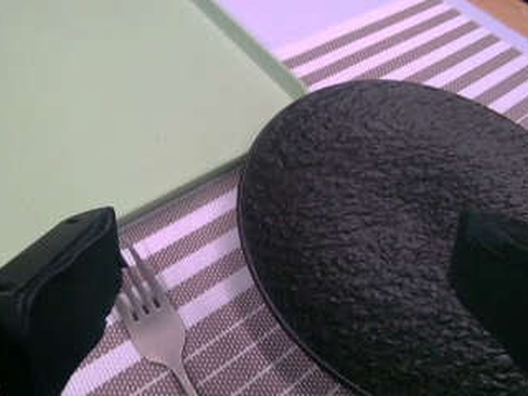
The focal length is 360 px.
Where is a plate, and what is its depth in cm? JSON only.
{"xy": [385, 154], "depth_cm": 23.2}
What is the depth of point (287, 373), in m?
0.17
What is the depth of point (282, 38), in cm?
30.8
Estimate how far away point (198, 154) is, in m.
0.23
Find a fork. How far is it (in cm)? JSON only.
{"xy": [150, 320], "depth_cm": 17.8}
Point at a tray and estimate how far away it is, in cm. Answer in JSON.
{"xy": [83, 103], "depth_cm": 25.2}
